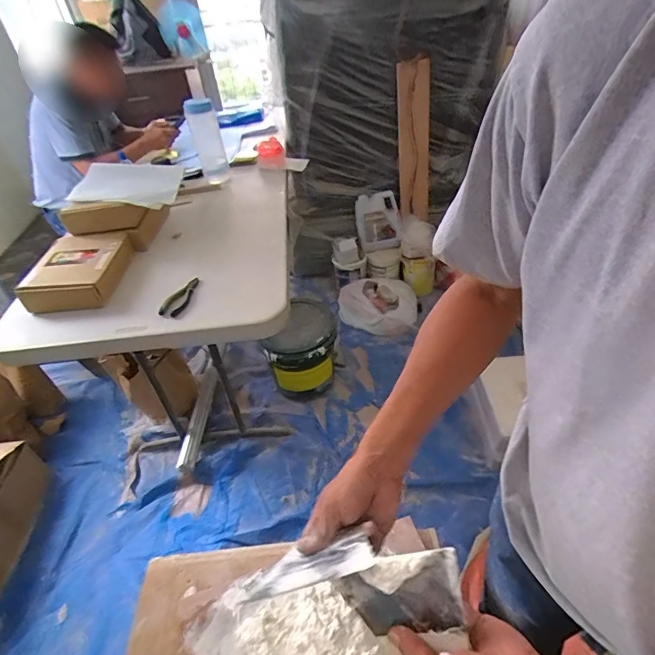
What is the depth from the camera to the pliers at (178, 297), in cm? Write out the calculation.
Edge pixels: (161, 316), (198, 279)
Actual size parallel to the image plane: about 13.7 cm
Size in the image = sqrt((198 - 161)^2 + (316 - 279)^2) = 52 px
Focal length: about 420 px
Depth = focal length * actual size / size in the image = 420 * 13.7 / 52 = 110.7 cm
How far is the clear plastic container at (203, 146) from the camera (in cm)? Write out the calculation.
Edge pixels: (195, 98), (220, 183)
Actual size parallel to the image plane: about 32.3 cm
Size in the image = sqrt((220 - 195)^2 + (183 - 98)^2) = 89 px
Depth = focal length * actual size / size in the image = 420 * 32.3 / 89 = 152.4 cm
